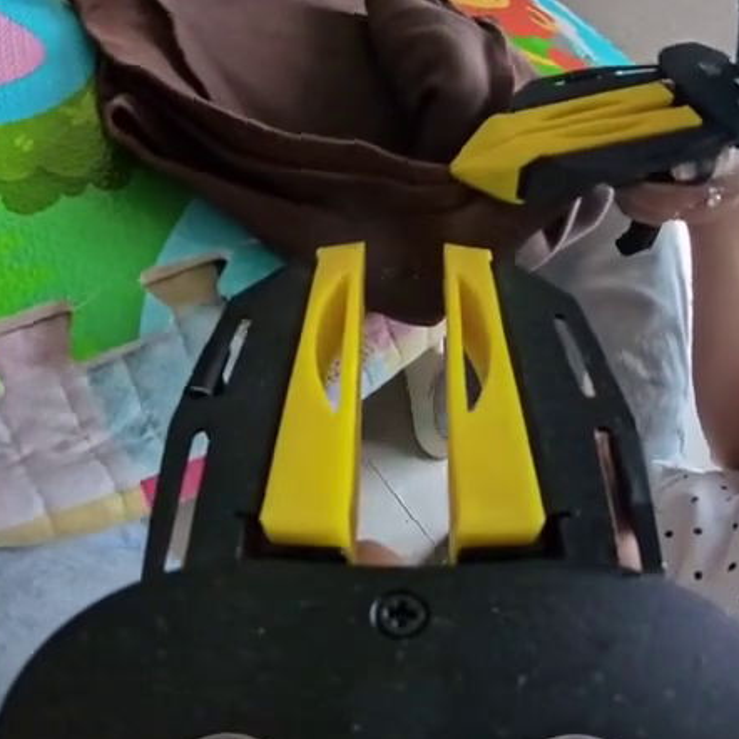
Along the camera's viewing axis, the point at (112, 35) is 27.0cm out.
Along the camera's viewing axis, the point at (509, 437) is 7.7cm out.
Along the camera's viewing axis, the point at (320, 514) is 7.1cm out.
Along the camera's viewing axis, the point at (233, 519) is 7.1cm out.
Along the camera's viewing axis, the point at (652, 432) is 57.4cm out.
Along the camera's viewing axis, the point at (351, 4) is 39.7cm out.
